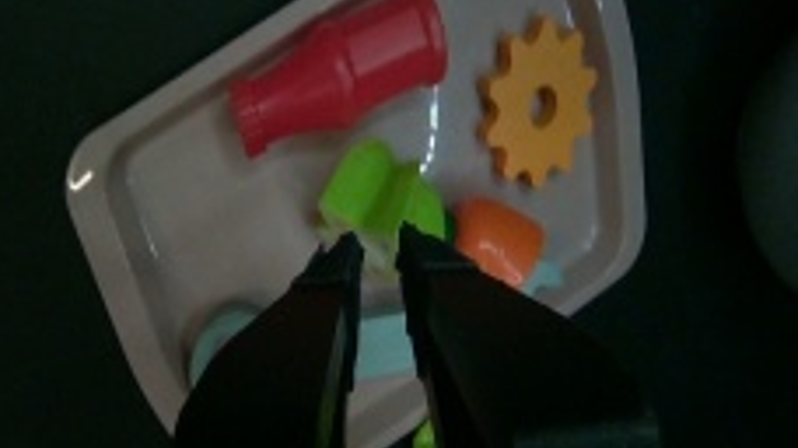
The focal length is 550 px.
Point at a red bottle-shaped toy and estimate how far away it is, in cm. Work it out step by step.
Pixel: (355, 64)
Opposite edges: (239, 118), (439, 26)
Span in pixels = √((439 - 239)² + (118 - 26)²) = 220 px
Physical span ≈ 7.4 cm
Depth = focal length × physical span / span in pixels = 550 × 7.4 / 220 = 18.5 cm
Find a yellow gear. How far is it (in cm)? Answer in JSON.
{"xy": [537, 99], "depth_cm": 23.8}
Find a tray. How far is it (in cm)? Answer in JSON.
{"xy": [173, 225], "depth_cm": 21.2}
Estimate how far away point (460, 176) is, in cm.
23.8
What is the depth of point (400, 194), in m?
0.19
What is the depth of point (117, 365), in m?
0.21
